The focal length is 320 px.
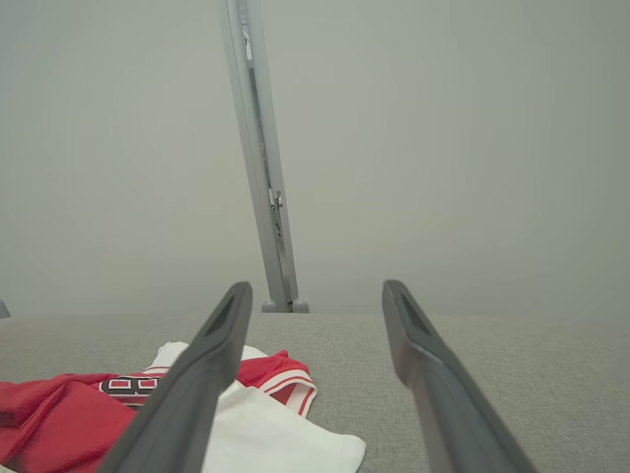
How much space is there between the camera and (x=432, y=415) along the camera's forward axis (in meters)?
0.067

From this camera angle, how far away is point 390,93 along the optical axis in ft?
1.910

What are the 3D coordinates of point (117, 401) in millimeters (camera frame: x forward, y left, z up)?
(249, 160, -133)

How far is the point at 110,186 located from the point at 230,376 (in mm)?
827

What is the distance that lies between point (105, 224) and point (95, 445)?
0.692 meters

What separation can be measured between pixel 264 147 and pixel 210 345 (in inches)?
24.75

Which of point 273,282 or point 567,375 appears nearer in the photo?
point 567,375

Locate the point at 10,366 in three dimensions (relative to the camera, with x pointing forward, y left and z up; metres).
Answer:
(0.378, 0.381, -0.161)

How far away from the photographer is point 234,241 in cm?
73.1

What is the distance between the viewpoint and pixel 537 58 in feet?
1.690

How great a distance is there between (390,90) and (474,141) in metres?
0.170

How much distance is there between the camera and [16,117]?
748mm

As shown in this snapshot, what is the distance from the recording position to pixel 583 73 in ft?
1.654

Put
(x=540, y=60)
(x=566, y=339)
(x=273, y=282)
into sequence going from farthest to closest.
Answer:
(x=273, y=282)
(x=540, y=60)
(x=566, y=339)

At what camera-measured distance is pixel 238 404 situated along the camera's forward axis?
0.243 meters

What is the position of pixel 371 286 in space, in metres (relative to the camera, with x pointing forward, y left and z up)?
(0.700, -0.124, -0.108)

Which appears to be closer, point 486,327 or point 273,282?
point 486,327

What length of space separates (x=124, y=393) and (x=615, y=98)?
29.76 inches

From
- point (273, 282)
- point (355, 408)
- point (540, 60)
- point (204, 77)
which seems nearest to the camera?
point (355, 408)

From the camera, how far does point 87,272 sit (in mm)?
852

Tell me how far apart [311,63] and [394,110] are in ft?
0.556

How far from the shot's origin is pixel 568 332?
36.4cm

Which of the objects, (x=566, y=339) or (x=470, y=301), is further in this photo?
(x=470, y=301)
